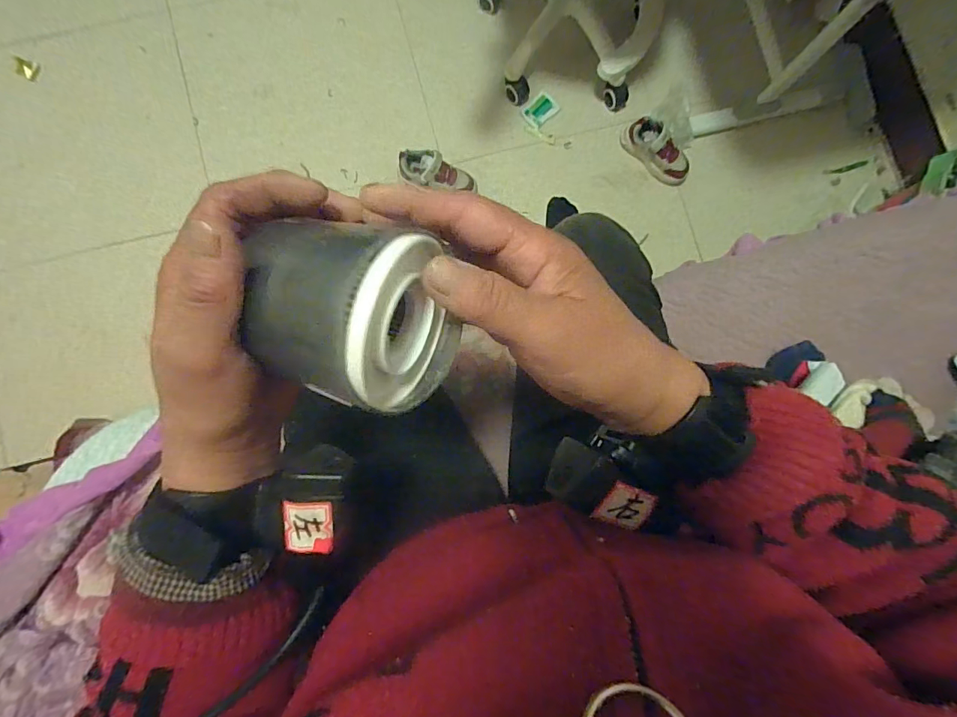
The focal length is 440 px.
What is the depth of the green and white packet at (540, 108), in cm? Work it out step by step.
Opposite edges: (526, 121), (553, 99)
Physical size across the line of sight ≈ 9.5 cm
Apparent size = √((553 - 526)² + (121 - 99)²) = 35 px
Distance = focal length · physical size / apparent size = 440 · 9.5 / 35 = 119.4 cm
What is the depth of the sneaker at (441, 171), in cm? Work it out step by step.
Opposite edges: (399, 171), (474, 179)
Physical size across the line of sight ≈ 19.3 cm
Apparent size = √((474 - 399)² + (179 - 171)²) = 75 px
Distance = focal length · physical size / apparent size = 440 · 19.3 / 75 = 113.2 cm
